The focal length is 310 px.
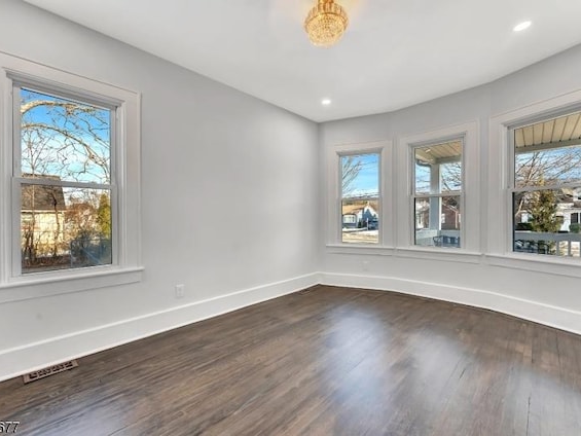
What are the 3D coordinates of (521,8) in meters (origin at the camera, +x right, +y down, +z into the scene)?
(1.80, -1.62, 2.39)

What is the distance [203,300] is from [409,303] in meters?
2.60

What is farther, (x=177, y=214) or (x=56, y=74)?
(x=177, y=214)

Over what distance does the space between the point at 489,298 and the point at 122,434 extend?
3.95 metres

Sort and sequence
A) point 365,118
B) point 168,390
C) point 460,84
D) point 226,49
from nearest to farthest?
point 168,390, point 226,49, point 460,84, point 365,118

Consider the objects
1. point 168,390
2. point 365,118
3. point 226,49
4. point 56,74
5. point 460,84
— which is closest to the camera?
point 168,390

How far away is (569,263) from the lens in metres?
3.07

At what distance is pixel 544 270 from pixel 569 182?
0.95 meters

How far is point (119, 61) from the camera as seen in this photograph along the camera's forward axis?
2874 mm

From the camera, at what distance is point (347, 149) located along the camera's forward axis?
5058 mm

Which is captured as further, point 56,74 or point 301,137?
point 301,137

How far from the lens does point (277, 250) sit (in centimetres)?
451

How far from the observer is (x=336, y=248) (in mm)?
5145

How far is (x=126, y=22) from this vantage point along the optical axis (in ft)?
8.47

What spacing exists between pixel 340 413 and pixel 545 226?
3136 millimetres

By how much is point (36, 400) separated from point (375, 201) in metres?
4.42

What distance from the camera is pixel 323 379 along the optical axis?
7.20 feet

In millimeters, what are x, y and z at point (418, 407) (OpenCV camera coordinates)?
(774, 1150, 1875)

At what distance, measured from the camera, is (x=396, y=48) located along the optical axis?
9.65ft

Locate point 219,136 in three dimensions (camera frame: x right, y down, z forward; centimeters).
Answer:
(-84, -98, 372)

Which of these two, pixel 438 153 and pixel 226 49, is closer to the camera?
pixel 226 49

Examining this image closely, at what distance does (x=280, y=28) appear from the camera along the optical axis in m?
2.64

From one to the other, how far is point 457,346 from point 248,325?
6.58ft
